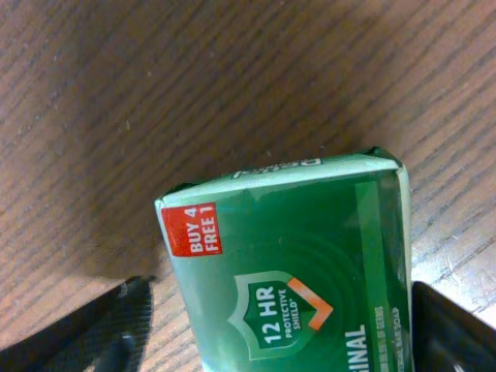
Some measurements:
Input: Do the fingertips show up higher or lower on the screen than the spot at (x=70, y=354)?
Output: Higher
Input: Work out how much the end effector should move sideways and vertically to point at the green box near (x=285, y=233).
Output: Right: 0.3 centimetres, up: 3.3 centimetres
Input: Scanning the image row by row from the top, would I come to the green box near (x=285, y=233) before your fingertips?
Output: Yes
